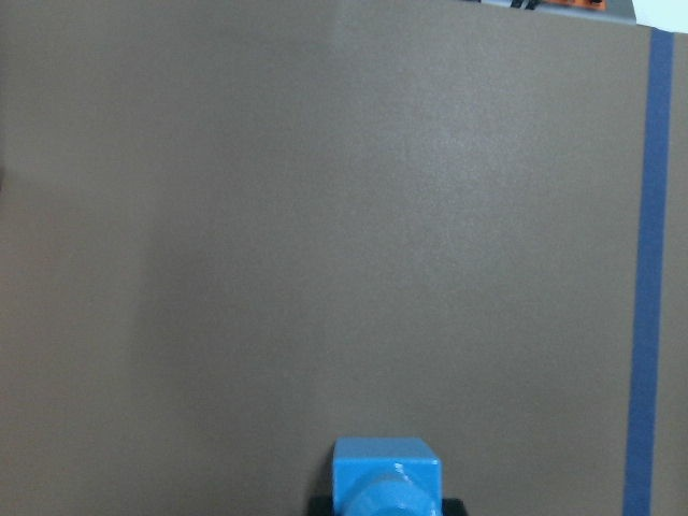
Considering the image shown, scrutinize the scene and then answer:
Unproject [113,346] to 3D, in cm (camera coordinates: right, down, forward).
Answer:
(-8.7, 3.4, 18.7)

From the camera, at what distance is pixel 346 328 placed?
0.19 m

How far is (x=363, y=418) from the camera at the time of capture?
0.18m

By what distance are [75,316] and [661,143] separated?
24.5 cm

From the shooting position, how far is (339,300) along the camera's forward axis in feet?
0.63

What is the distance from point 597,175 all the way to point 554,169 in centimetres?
1.8

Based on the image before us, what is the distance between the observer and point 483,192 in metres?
0.20

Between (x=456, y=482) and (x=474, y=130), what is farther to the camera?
(x=474, y=130)

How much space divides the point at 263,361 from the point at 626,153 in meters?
0.17

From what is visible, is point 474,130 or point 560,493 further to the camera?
point 474,130

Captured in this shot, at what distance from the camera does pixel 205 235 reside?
7.73 inches

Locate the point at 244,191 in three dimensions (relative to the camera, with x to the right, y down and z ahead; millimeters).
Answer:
(-41, -26, 200)

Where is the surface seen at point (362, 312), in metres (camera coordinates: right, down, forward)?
(0.007, 0.022, 0.191)

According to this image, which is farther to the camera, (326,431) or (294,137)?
(294,137)

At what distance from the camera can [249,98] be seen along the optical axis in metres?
0.21

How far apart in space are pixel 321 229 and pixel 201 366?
6.9 cm

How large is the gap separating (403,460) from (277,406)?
0.185ft

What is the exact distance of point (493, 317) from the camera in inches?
7.53

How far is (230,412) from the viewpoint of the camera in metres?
0.18

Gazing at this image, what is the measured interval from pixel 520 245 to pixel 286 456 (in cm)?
12.0

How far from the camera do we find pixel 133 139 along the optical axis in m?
0.20
